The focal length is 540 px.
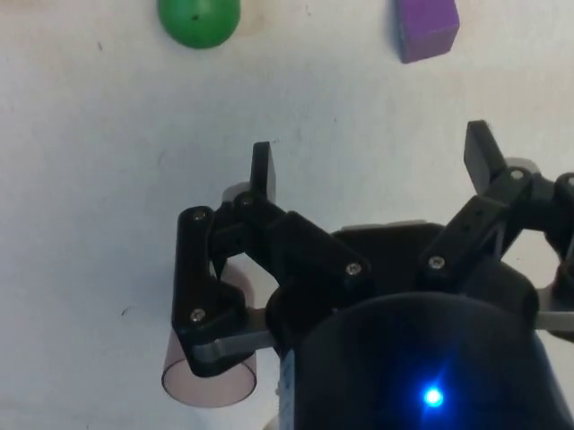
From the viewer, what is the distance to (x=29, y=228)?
0.425 m

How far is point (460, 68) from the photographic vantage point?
0.348 metres

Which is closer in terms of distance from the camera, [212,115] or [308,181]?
[212,115]

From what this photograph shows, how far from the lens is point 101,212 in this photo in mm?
416

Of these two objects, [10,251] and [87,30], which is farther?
[10,251]

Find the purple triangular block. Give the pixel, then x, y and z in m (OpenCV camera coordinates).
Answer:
[428, 27], at (0.076, -0.108, 0.300)

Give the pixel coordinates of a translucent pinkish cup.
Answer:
[211,381]

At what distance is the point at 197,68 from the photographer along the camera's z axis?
0.342m

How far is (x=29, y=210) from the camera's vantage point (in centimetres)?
41.2

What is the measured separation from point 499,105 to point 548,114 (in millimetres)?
36

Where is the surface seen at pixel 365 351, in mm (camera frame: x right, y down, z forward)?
(16, 26, 112)

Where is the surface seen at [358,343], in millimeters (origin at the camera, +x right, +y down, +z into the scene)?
(15, 25, 115)

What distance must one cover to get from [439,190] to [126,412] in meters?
0.423

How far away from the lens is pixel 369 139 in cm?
38.1

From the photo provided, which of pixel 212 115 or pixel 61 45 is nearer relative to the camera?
pixel 61 45

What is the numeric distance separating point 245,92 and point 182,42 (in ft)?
0.219

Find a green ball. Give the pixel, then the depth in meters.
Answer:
[198, 18], 0.280 meters

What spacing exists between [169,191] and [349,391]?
31.9 centimetres

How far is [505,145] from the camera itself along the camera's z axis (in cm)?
38.9

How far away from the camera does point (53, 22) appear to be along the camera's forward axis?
32.1 cm
